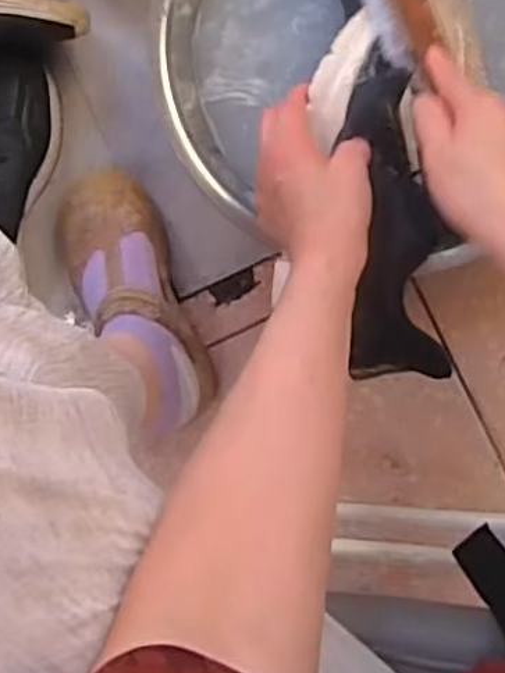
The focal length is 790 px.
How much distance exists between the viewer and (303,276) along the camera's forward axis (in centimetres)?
47.2

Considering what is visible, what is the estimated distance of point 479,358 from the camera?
2.532ft

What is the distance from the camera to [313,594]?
384mm

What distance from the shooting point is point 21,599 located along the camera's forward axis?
33.7 cm

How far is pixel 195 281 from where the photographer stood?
77.9cm

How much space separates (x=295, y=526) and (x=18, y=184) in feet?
1.518

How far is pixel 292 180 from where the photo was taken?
488 millimetres

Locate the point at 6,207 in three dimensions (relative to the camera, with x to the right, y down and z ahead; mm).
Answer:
(-218, -117, 701)

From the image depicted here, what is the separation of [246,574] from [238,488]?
1.61 inches

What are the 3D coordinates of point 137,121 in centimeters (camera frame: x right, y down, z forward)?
(-11.3, -21.2, 75.5)

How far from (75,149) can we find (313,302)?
15.93 inches

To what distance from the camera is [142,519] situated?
413 millimetres

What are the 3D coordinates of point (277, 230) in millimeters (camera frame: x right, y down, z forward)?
(16, -71, 513)

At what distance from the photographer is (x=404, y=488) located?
0.791 metres

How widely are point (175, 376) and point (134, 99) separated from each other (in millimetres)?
271

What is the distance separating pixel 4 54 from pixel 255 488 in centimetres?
48.6

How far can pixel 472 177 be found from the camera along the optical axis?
42.0 cm
